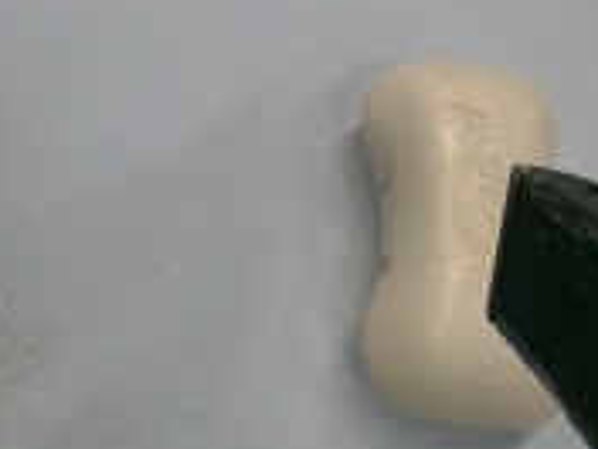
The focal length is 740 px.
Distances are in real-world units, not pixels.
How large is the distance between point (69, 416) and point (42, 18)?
0.11 m

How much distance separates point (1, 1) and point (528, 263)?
6.63 inches

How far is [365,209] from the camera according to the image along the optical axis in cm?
20.6

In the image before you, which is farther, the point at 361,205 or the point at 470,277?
the point at 361,205

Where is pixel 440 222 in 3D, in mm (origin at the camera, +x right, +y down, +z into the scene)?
(32, 0, 177)

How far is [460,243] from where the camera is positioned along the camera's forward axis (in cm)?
17.5

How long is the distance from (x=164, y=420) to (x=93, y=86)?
0.09 meters

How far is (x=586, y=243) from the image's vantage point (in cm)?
9.1

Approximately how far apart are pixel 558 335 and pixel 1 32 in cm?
17.0

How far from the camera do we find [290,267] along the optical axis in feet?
0.64

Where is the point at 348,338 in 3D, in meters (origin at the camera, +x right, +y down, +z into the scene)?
(0.012, 0.029, 0.191)

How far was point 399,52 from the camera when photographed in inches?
8.95

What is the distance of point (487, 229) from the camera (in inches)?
7.00

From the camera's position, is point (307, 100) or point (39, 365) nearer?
point (39, 365)

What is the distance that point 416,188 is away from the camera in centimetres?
18.3

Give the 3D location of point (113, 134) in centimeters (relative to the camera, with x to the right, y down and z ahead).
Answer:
(-5.1, -2.5, 19.7)

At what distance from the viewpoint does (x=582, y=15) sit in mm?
247

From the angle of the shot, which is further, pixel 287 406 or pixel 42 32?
pixel 42 32

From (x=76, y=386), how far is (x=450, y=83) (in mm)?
118

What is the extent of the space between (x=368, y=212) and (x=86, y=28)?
0.314 ft

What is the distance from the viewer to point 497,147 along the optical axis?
18.5 cm
